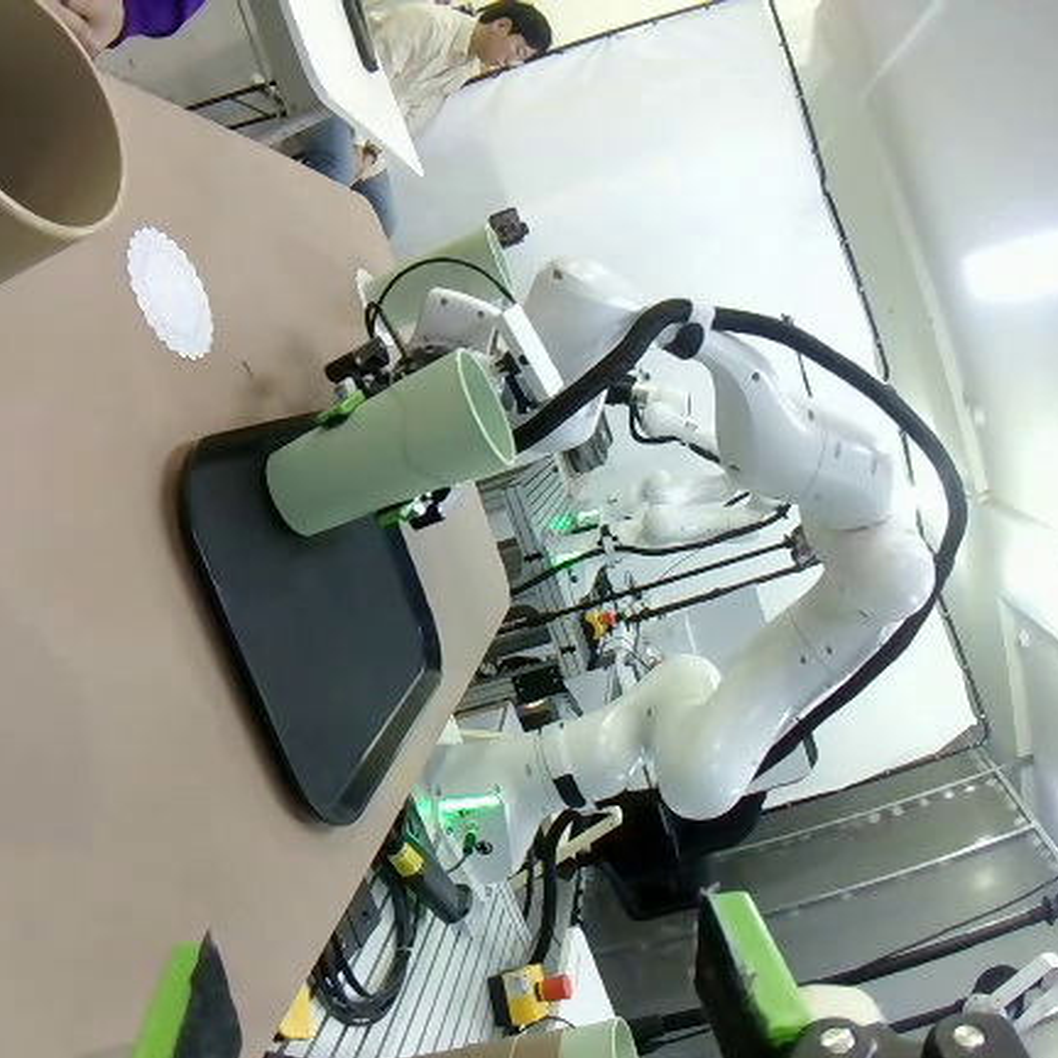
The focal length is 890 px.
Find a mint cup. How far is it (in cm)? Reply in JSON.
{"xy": [439, 429], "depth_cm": 54.4}
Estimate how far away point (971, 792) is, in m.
3.602
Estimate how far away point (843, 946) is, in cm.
311.0
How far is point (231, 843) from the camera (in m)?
0.444
